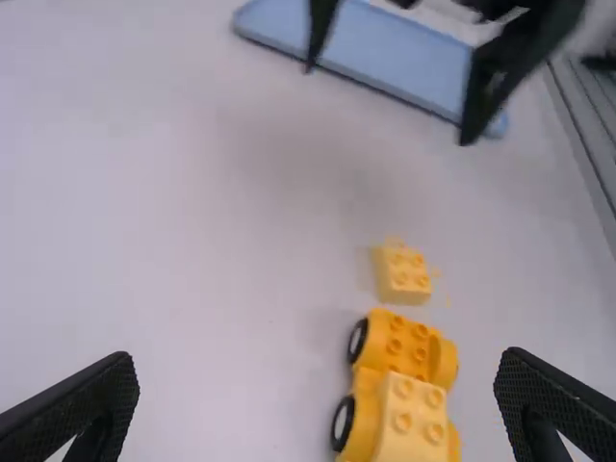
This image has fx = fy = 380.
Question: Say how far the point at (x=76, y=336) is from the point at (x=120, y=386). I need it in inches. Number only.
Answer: 5.4

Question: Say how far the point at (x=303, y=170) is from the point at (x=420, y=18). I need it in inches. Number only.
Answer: 20.6

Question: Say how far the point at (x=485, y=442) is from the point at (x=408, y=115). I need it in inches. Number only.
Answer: 13.9

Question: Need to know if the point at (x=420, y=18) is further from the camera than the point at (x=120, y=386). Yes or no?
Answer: Yes

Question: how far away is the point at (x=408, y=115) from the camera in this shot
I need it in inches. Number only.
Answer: 17.8

